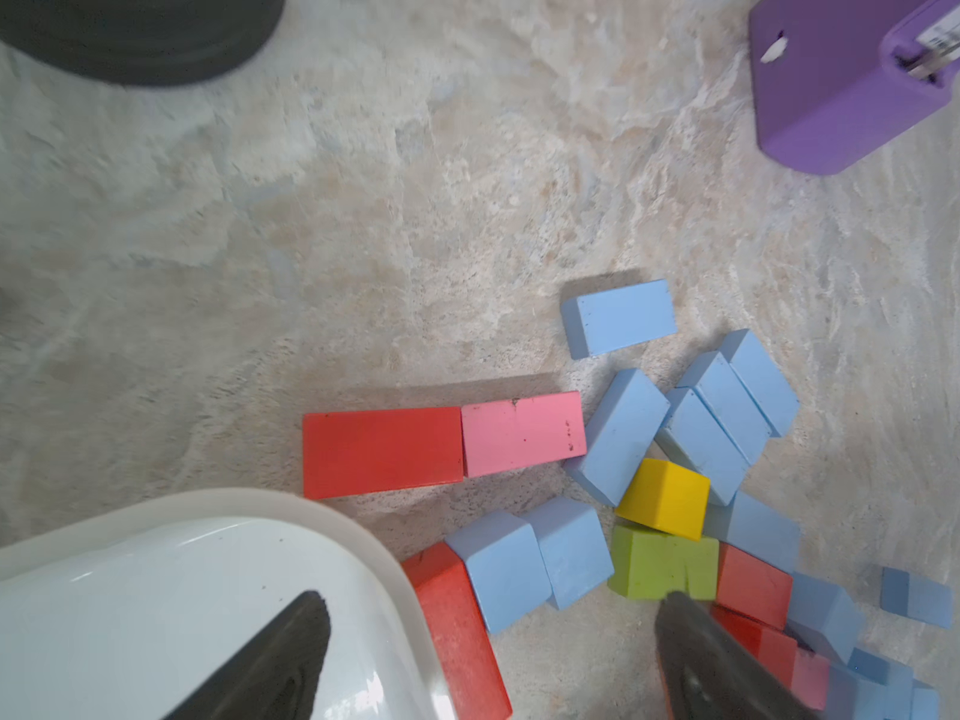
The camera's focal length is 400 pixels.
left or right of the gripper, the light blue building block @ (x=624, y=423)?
Right
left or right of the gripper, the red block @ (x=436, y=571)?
Left
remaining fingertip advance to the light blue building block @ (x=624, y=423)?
Approximately 10.0 cm
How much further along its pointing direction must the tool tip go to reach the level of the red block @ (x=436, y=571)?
Approximately 3.7 cm
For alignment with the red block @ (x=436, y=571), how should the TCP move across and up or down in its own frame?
Left: 2.1 cm, down: 3.5 cm
